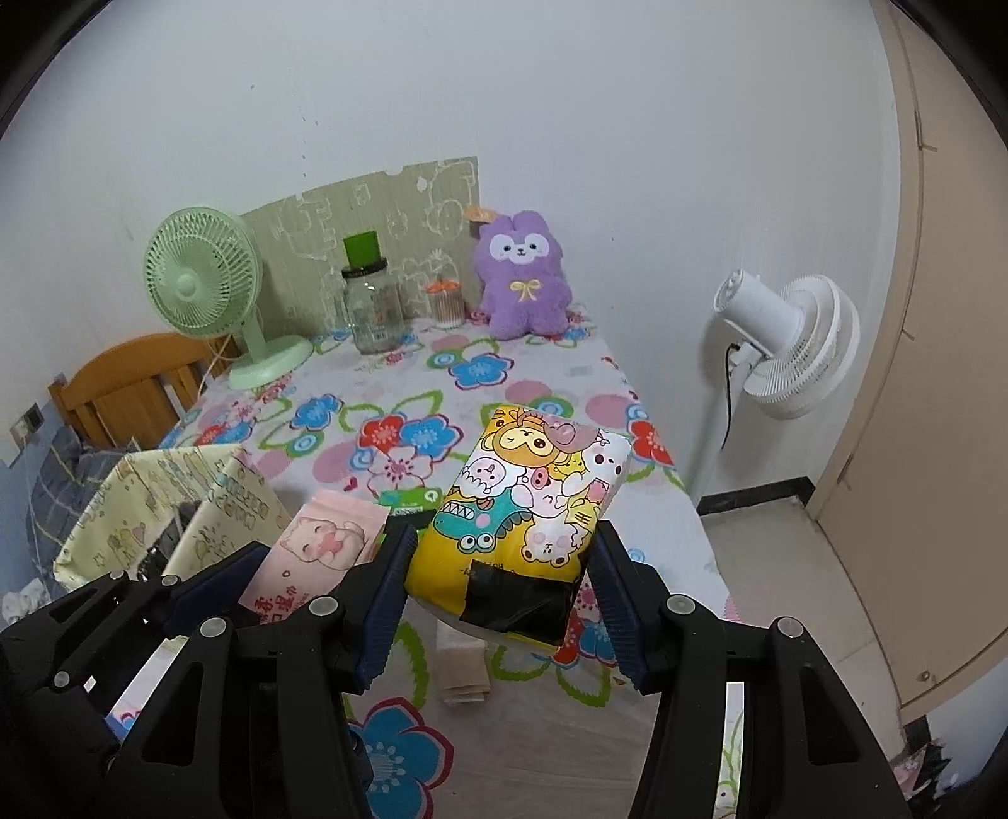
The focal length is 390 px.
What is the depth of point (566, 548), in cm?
10.3
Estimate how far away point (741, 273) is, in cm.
51.3
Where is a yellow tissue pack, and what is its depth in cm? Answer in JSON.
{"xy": [502, 555], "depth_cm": 10.4}
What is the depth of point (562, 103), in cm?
46.1
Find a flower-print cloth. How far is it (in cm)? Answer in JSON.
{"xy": [558, 740], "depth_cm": 16.4}
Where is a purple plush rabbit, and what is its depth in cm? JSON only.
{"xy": [516, 260], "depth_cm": 53.3}
